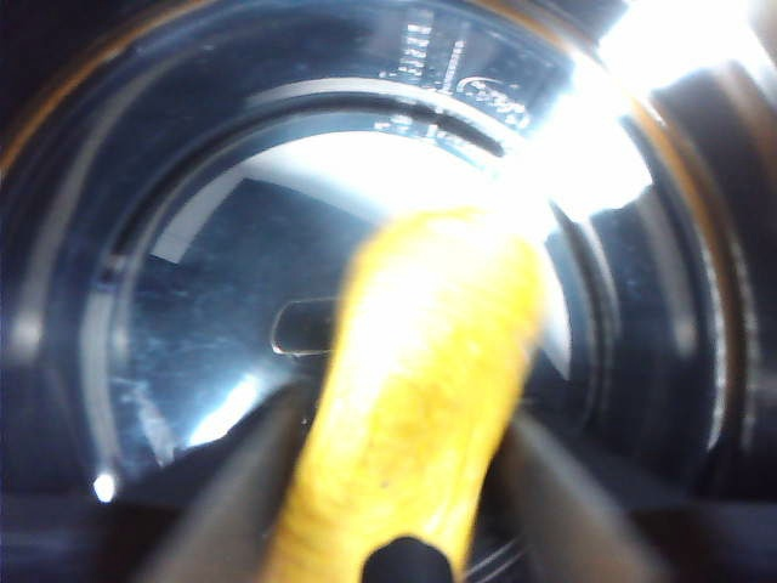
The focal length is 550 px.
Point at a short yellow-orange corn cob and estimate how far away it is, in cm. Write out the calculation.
Location: (418, 400)
Opposite edges: (324, 380), (504, 431)
Apparent size = √((504 - 324)² + (431 - 380)²) = 187 px
Physical size ≈ 3.6 cm
Distance from the camera = focal length · physical size / apparent size = 550 · 3.6 / 187 = 10.6 cm
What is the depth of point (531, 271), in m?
0.107
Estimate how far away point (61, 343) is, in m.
0.133
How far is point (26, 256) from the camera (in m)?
0.125
